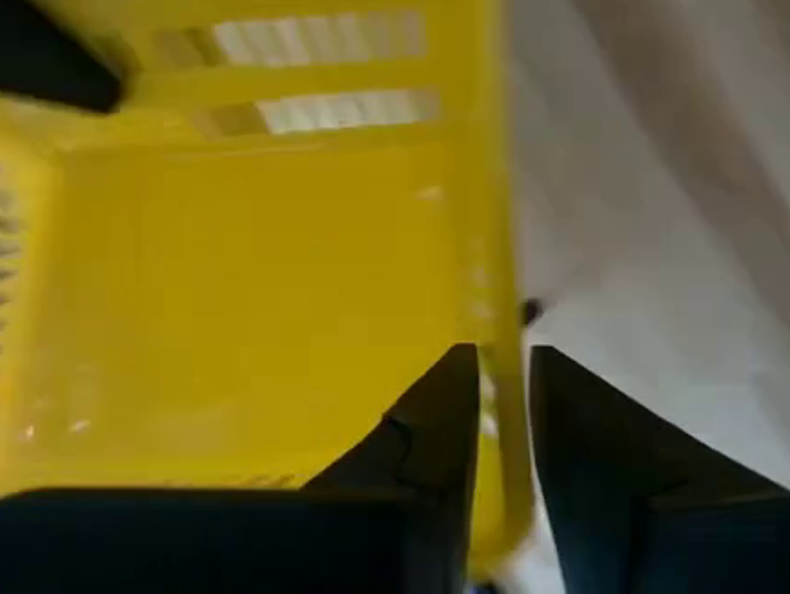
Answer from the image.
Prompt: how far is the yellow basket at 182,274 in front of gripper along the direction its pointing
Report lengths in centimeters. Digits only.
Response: 7.0

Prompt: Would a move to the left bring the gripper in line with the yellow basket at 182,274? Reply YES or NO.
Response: YES

